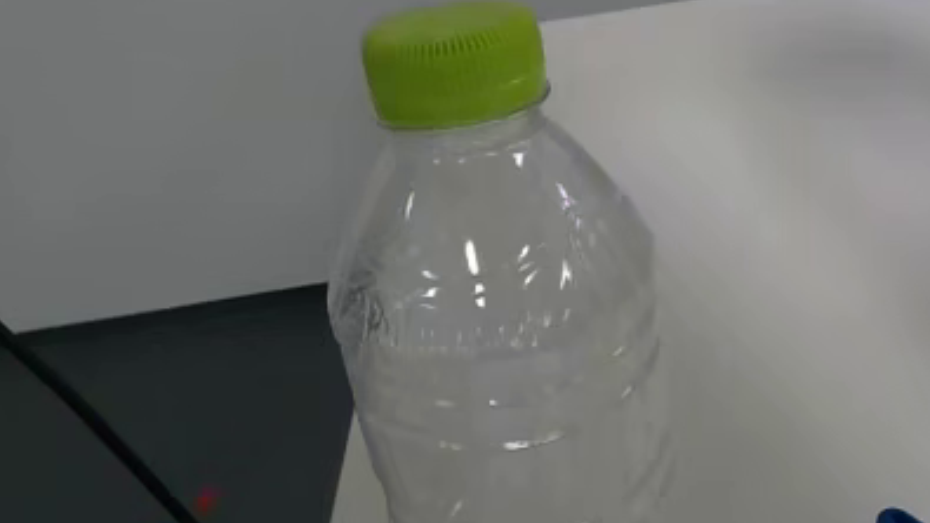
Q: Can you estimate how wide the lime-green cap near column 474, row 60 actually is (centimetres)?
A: 3.0
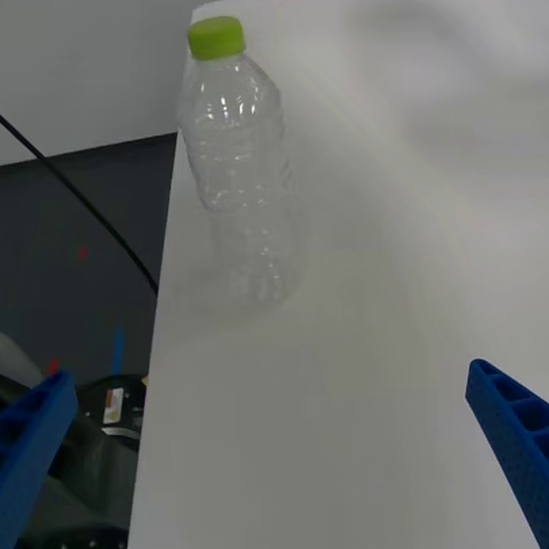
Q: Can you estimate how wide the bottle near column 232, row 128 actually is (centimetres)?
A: 6.2
